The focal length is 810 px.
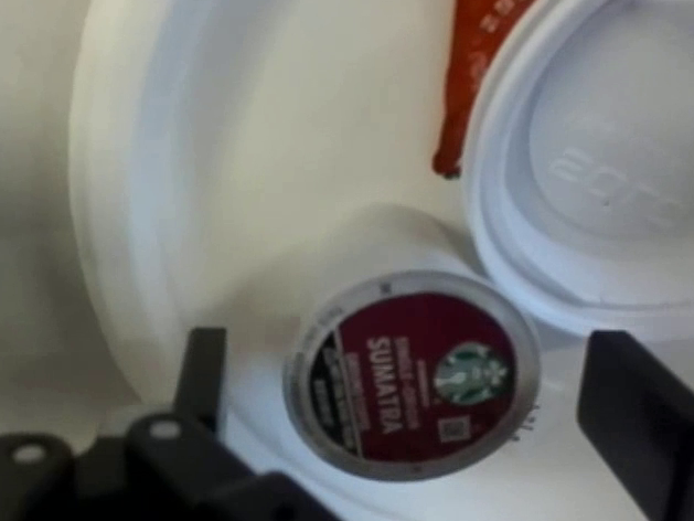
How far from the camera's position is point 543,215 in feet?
0.576

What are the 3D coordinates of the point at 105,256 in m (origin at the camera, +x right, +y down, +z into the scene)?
(-0.052, -0.001, 0.168)

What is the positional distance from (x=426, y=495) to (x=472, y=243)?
0.247 ft

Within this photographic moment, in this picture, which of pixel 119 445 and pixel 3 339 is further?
pixel 3 339

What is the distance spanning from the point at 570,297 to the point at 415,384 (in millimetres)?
43

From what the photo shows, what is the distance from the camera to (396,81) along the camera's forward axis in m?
0.171

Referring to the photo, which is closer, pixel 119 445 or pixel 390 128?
pixel 119 445

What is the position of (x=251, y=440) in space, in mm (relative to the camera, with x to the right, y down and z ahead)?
(-23, 44, 193)

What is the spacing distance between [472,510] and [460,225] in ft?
0.279

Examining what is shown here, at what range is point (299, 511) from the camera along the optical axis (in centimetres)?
9.3

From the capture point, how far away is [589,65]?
158 mm

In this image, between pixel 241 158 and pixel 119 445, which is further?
pixel 241 158

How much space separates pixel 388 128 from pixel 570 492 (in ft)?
0.386

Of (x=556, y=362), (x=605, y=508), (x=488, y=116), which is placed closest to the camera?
(x=488, y=116)

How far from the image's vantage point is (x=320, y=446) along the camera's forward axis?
16.5cm

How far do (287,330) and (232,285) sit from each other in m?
0.017

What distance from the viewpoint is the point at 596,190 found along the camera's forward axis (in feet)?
0.574

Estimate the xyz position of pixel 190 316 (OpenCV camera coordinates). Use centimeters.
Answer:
(-3.6, 1.3, 18.3)

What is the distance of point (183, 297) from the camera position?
0.180m

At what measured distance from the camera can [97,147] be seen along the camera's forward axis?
0.159 meters

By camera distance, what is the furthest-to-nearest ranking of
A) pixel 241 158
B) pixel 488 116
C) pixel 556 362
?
pixel 556 362 > pixel 241 158 > pixel 488 116

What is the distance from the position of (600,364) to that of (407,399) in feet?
0.122

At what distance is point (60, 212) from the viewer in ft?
0.591
